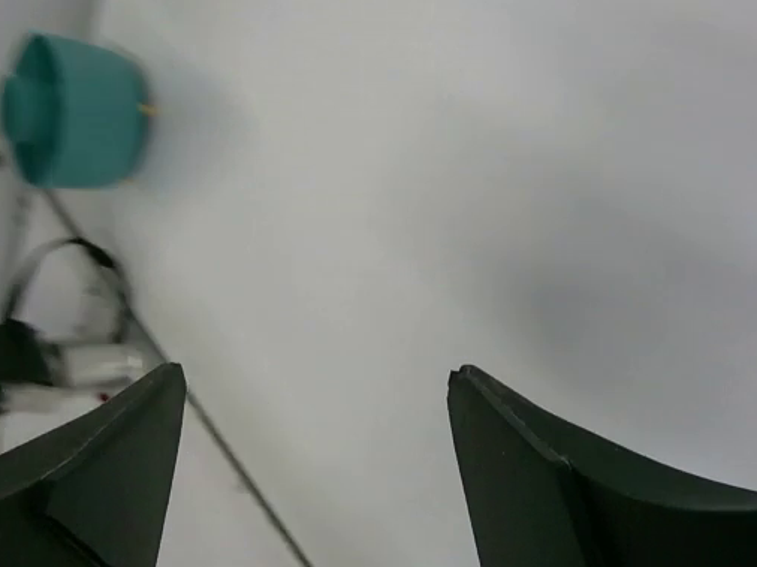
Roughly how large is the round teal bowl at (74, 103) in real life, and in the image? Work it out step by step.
Real size ≈ 13.7 cm
Edge pixels: (1, 100), (145, 134)
Apparent size = √((145 - 1)² + (134 - 100)²) = 148 px
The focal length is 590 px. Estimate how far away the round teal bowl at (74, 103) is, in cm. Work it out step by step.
Depth = focal length · real size / apparent size = 590 · 13.7 / 148 = 54.6 cm
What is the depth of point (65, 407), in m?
0.756
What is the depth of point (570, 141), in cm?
32.1
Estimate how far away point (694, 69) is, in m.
0.279
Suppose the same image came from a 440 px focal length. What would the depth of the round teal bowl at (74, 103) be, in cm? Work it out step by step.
Depth = focal length · real size / apparent size = 440 · 13.7 / 148 = 40.7 cm
